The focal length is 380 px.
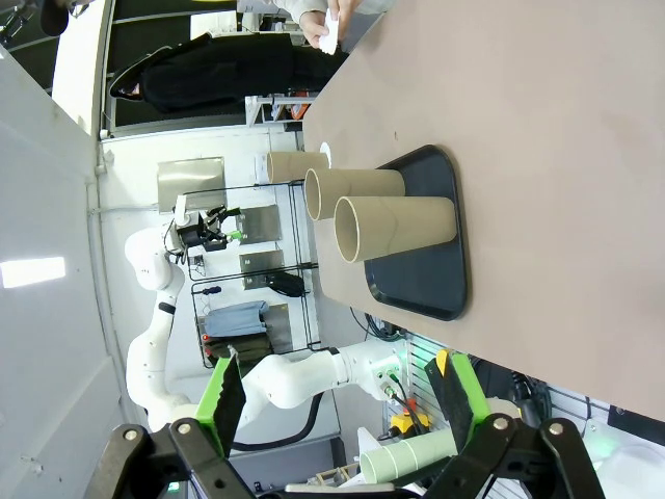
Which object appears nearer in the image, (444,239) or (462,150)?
(462,150)

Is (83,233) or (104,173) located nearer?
(83,233)

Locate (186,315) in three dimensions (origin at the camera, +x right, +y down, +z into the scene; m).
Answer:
(-1.706, 0.604, 4.065)

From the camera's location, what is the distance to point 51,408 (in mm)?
2158

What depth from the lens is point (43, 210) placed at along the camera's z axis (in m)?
2.466

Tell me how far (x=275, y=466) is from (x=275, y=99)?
4.529m

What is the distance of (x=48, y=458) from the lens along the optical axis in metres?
1.886

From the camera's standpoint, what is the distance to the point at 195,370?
4.095 metres

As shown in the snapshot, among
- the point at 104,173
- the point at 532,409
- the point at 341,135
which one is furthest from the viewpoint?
the point at 104,173

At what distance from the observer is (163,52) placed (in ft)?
6.739

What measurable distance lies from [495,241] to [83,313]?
3.854 metres

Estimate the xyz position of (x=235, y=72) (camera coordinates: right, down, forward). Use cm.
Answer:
(-62.5, -118.5, 209.1)

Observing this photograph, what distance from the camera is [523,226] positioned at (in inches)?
15.53

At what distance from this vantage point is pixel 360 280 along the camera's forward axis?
34.99 inches

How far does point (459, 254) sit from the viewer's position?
1.644 ft

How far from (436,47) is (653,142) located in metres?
0.354

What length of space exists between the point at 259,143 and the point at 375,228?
4.234m

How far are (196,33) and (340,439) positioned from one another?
194.83 inches

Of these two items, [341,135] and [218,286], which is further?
[218,286]

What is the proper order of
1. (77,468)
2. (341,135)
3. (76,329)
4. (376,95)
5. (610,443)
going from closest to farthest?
(610,443)
(376,95)
(341,135)
(77,468)
(76,329)

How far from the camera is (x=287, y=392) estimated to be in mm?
909

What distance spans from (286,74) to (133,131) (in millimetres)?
2684

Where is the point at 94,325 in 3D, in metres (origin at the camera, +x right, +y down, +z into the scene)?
(-2.516, 0.658, 3.336)
